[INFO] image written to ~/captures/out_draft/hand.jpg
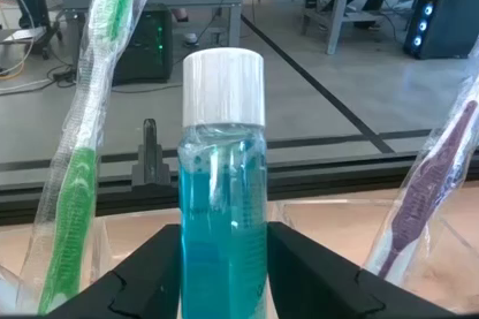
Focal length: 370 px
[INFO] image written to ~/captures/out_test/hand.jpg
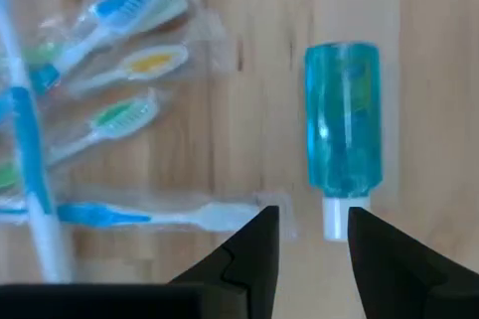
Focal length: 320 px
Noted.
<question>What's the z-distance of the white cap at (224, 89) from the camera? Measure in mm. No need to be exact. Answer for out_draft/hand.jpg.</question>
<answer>93 mm</answer>
